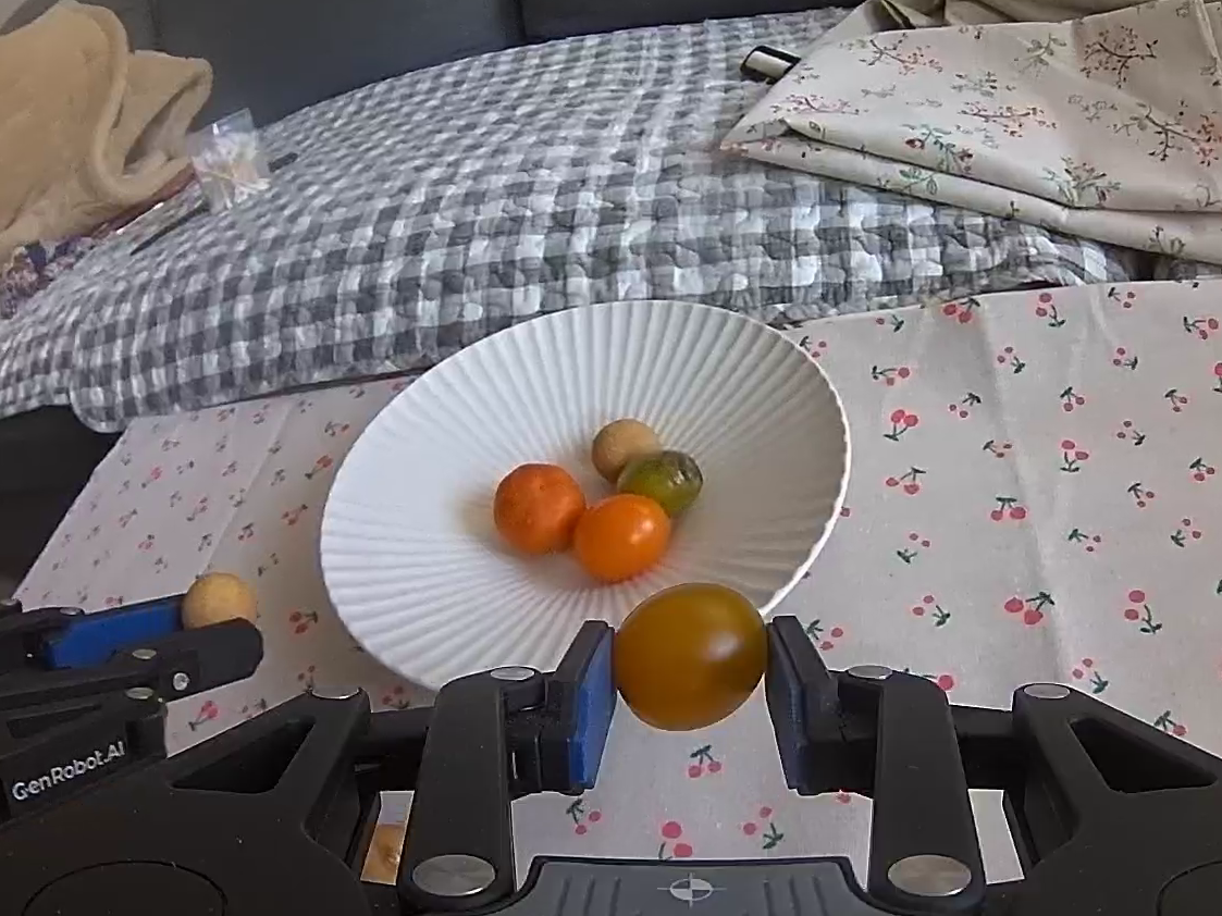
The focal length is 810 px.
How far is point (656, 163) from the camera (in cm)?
48.2
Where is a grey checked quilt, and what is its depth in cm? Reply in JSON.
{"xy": [447, 203], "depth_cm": 49.0}
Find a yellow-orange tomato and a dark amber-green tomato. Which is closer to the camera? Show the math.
Yellow-orange tomato: at (622, 533), depth ≈ 30.3 cm
Dark amber-green tomato: at (689, 655), depth ≈ 13.0 cm
Depths: 13.0 < 30.3
Answer: dark amber-green tomato
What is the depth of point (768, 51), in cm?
59.6
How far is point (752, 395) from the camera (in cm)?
34.8
